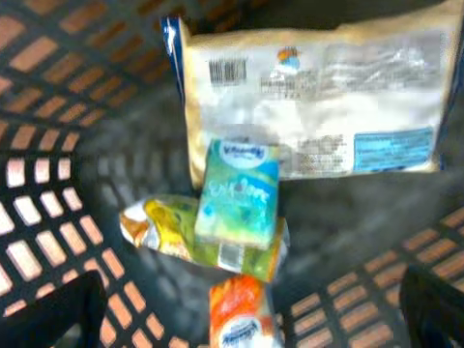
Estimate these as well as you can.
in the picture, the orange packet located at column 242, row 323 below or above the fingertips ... Below
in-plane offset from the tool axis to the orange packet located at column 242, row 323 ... Left 0.9 cm, down 13.4 cm
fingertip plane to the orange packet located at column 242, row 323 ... 9.3 cm
